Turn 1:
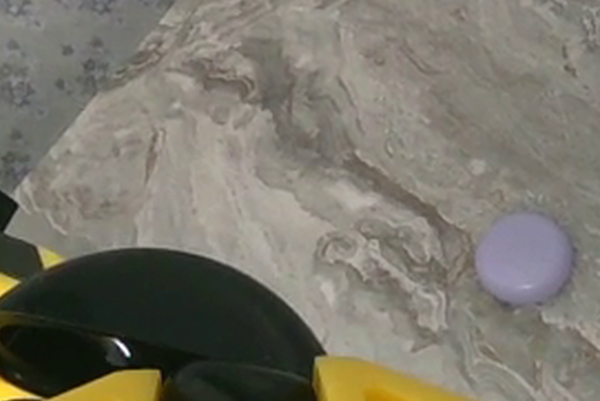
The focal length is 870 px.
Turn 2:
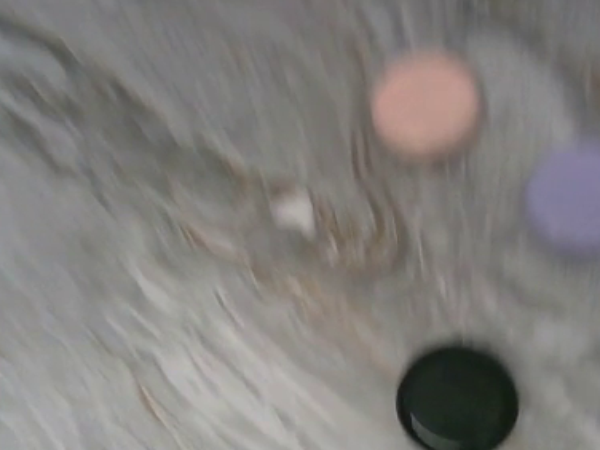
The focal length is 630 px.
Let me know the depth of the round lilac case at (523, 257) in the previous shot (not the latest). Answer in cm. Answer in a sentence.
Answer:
The camera sees the round lilac case at (523, 257) in the previous shot (not the latest) at a depth of 44.6 cm.
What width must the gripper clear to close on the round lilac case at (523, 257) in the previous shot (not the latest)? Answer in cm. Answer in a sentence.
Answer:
The span of the round lilac case at (523, 257) in the previous shot (not the latest) from edge to edge is 5.1 cm.
